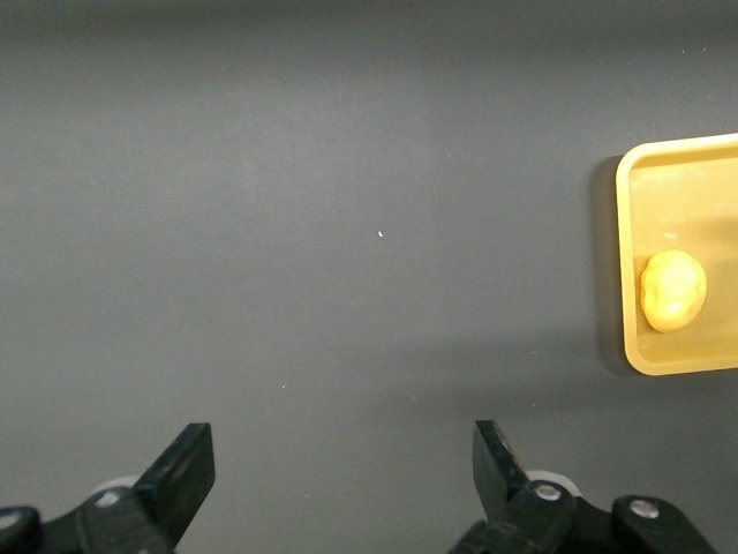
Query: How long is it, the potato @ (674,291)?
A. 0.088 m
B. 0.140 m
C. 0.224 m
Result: A
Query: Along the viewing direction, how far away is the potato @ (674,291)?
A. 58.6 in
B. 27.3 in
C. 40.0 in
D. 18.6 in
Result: D
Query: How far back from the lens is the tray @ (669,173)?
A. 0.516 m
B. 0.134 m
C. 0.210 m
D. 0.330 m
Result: A
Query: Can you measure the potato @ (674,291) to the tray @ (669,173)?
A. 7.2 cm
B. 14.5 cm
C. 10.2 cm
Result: B
